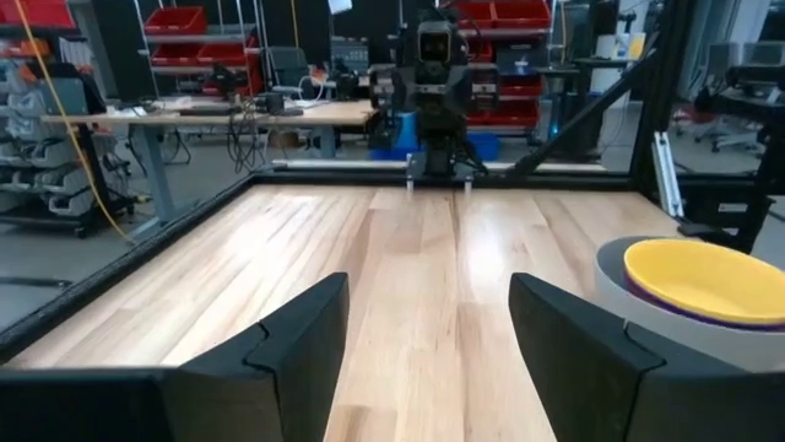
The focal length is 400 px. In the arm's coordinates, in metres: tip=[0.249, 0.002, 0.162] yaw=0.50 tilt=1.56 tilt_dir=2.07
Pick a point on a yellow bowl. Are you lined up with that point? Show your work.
Yellow bowl: pixel (702, 276)
Going straight down, the gripper lands: below the picture
Offset right in the picture ≈ 0.268 m
Offset up in the picture ≈ 0.222 m
Picture right, in the arm's axes = (cos(yaw), sin(yaw)) = (cos(0.50), sin(0.50)) = (0.878, 0.479)
Picture up, in the arm's axes = (-sin(yaw), cos(yaw)) = (-0.479, 0.878)
Move = offset right * picture right + offset up * picture up = 0.268 * (0.878, 0.479) + 0.222 * (-0.479, 0.878) = (0.129, 0.323) m
Goal = tip + move = (0.249, 0.002) + (0.129, 0.323) = (0.378, 0.325) m
Length of the move = sqrt(0.129^2 + 0.323^2) = 0.348 m
Lined up (within 0.02 m)? 0.348 >= 0.02, so no
